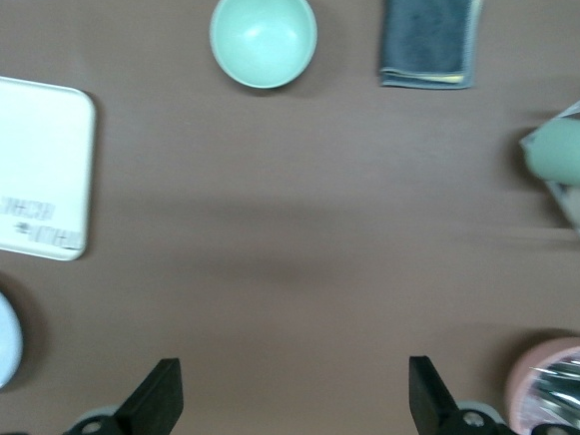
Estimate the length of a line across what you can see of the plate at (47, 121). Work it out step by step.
Actual size ≈ 26.6 cm
Edge pixels: (47, 85), (47, 256)
Apparent size = 256 - 85 = 171 px
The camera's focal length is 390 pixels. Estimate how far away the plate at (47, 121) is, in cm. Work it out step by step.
Depth = focal length * actual size / apparent size = 390 * 26.6 / 171 = 60.7 cm
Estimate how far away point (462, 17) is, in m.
0.514
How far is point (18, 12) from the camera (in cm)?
57.1
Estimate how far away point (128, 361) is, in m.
0.631
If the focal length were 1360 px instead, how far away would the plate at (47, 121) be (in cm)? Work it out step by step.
Depth = focal length * actual size / apparent size = 1360 * 26.6 / 171 = 211.6 cm
